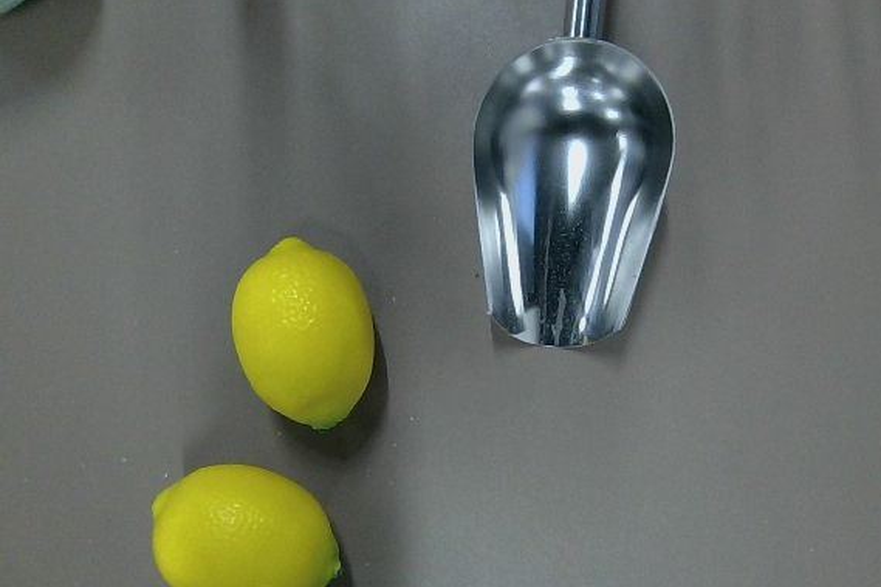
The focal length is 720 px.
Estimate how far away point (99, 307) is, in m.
0.39
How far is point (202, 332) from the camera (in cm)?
39.0
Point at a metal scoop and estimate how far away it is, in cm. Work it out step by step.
Pixel: (573, 124)
Opposite edges: (474, 157), (672, 157)
Size in pixels = 672 - 474 = 198 px
Real size ~ 9.8 cm
Depth = focal length * real size / size in pixels = 720 * 9.8 / 198 = 35.6 cm
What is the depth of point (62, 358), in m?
0.39
